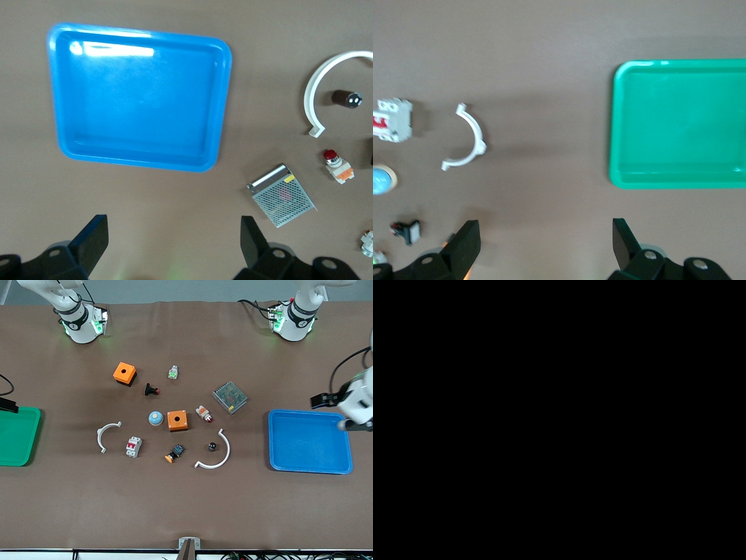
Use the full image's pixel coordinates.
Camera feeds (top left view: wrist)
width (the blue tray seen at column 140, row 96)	34 centimetres
